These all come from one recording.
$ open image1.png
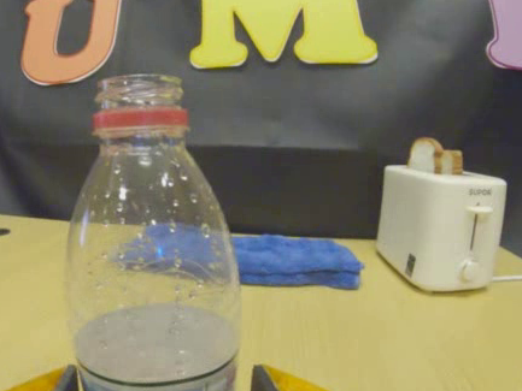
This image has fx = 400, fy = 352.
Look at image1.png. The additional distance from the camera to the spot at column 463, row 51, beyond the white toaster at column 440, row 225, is 14 centimetres.
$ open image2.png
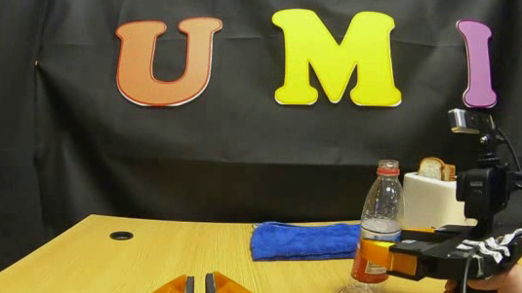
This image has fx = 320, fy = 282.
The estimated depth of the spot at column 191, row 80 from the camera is 78 centimetres.
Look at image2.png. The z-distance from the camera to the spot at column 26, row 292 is 30 centimetres.
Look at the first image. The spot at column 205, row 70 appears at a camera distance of 73 centimetres.
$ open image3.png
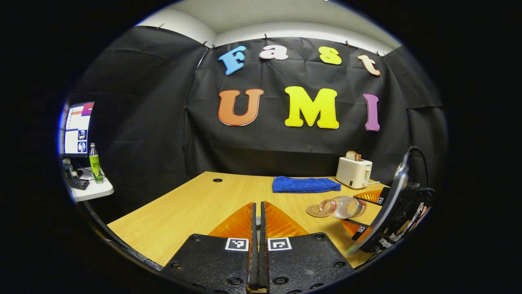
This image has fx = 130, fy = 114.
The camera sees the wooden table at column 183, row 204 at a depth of 35 centimetres.
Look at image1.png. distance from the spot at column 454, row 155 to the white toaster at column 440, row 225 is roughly 13 centimetres
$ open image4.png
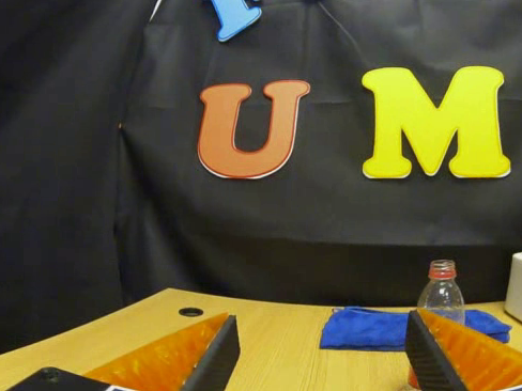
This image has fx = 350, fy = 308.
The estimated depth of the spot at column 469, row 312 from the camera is 54 centimetres.
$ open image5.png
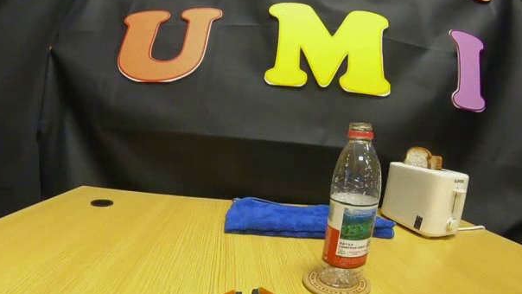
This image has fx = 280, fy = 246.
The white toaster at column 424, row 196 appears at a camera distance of 49 centimetres.
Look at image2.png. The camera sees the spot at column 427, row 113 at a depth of 76 centimetres.
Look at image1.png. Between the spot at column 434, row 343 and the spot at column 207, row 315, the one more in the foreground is the spot at column 207, row 315.
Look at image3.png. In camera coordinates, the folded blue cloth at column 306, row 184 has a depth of 56 centimetres.
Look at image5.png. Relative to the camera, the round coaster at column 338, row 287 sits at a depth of 29 centimetres.
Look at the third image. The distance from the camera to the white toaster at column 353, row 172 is 51 centimetres.
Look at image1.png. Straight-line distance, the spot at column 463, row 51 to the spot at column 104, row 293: 73 centimetres.
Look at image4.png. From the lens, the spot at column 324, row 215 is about 75 centimetres away.
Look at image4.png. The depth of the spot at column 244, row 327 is 61 centimetres.
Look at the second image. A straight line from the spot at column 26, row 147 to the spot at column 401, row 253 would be 93 centimetres long.
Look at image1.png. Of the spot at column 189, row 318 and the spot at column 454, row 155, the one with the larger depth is the spot at column 454, row 155.
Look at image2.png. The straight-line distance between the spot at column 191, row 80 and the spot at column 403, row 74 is 57 centimetres.
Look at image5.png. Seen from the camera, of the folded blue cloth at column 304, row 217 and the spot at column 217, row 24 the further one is the spot at column 217, row 24.
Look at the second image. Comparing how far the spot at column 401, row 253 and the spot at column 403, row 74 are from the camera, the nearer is the spot at column 401, row 253.
